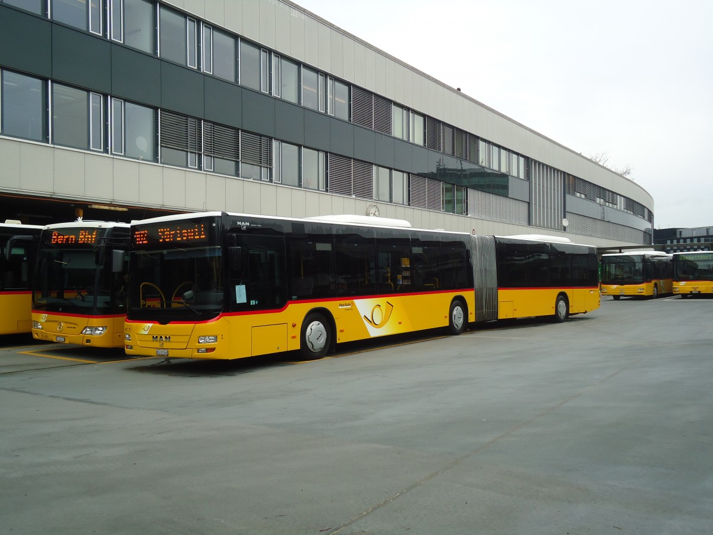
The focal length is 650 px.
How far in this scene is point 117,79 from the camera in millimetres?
19844

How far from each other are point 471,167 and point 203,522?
36.1 metres

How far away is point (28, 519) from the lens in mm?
4414

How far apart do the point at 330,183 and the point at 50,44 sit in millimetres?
12536

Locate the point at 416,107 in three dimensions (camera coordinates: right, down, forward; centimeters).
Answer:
(312, -829, 3350)

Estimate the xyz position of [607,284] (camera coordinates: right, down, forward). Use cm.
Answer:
(1622, 109, 4181)

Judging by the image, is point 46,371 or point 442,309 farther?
point 442,309

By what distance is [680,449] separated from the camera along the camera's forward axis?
240 inches

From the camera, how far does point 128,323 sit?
40.1 feet

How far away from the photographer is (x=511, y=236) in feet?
72.1

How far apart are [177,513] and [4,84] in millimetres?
16674

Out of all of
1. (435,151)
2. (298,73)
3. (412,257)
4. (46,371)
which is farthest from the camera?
(435,151)

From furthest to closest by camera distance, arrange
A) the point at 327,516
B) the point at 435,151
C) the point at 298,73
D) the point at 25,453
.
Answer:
the point at 435,151 → the point at 298,73 → the point at 25,453 → the point at 327,516

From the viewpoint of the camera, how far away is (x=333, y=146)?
2802 cm

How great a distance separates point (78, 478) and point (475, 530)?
3294 millimetres

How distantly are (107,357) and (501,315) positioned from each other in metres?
12.1

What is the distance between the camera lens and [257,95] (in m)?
24.3

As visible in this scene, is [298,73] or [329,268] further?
[298,73]

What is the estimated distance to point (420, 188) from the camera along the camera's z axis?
34.0 metres

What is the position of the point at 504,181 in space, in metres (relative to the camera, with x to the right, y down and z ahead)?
(9.71, -5.68, 42.53)

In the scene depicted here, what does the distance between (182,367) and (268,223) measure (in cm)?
347

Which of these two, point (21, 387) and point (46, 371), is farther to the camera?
point (46, 371)

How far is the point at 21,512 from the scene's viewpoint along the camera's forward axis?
455 centimetres
